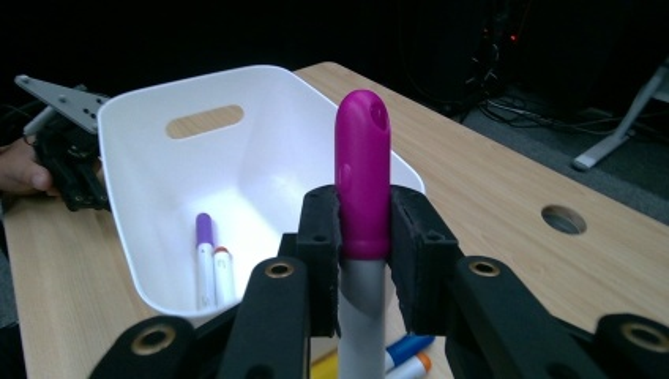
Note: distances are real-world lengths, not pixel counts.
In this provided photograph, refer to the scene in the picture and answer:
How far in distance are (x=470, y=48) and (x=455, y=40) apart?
3.21 inches

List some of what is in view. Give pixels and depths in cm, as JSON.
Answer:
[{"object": "bin", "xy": [142, 149], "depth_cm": 33.9}, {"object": "cap", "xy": [363, 172], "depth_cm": 9.3}]

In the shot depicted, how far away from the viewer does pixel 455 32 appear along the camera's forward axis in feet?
5.11

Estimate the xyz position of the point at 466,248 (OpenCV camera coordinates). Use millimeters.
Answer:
(144, 64, 372)

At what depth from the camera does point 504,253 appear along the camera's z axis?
0.37 m

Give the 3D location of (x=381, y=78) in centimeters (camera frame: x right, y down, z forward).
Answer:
(24.5, -57.8, 178.3)

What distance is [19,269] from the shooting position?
34.4 centimetres

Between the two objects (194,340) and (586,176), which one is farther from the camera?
(586,176)

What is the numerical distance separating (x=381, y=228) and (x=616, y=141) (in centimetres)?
206.0

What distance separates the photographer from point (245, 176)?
42.6 cm

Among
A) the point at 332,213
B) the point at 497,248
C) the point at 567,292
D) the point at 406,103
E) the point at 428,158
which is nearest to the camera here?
the point at 332,213

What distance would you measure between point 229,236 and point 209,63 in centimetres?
87.6

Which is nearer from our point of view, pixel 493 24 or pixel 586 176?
pixel 586 176

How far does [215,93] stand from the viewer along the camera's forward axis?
35.3 centimetres

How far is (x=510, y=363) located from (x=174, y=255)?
1.152 ft

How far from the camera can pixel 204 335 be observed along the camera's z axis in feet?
0.20

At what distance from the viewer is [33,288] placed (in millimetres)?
329

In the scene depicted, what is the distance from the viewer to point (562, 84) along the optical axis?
5.498 ft
